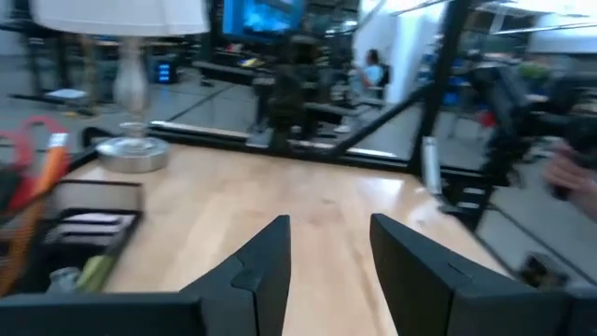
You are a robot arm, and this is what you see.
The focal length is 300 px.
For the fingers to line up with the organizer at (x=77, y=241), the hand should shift 26 cm left.
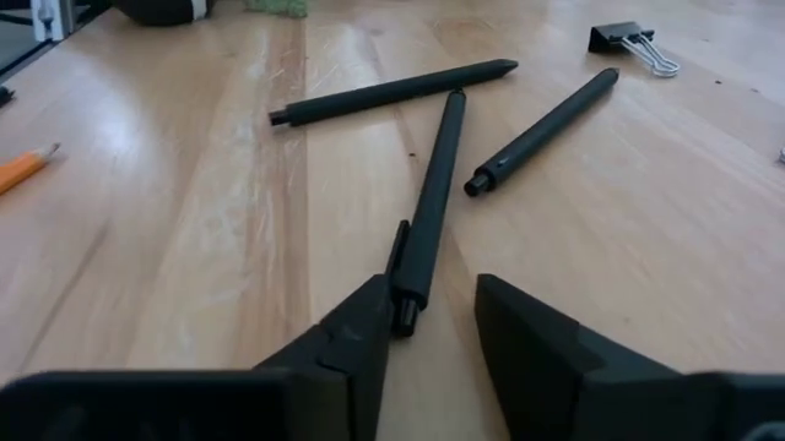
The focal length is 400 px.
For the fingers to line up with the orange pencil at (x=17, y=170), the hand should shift 16 cm left.
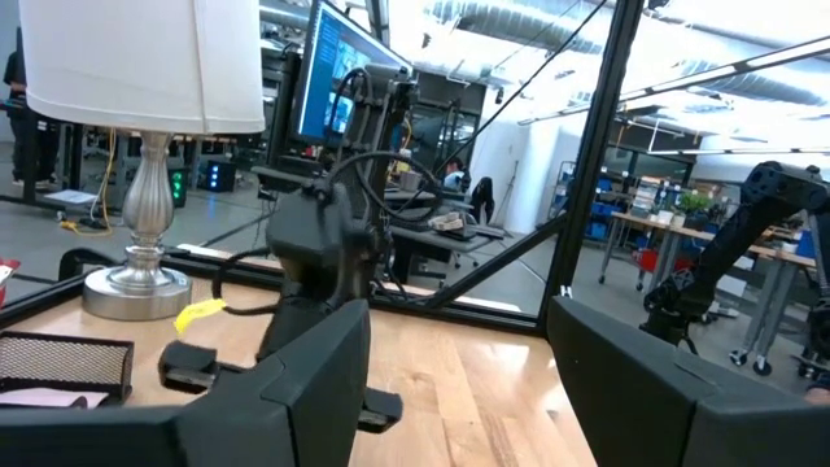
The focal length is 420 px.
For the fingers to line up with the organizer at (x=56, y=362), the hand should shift 33 cm left.
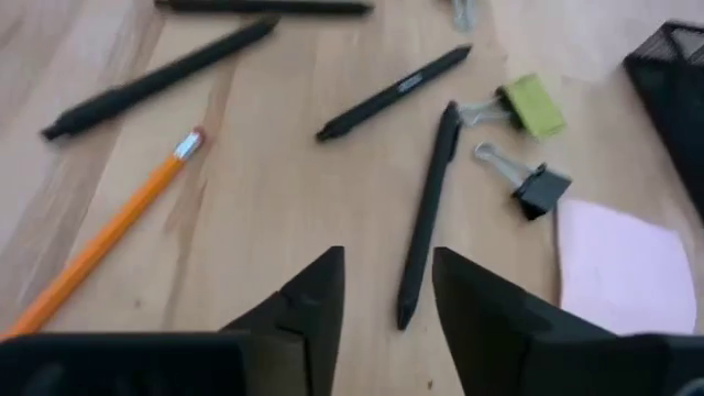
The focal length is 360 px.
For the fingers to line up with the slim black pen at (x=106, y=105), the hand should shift 14 cm left.
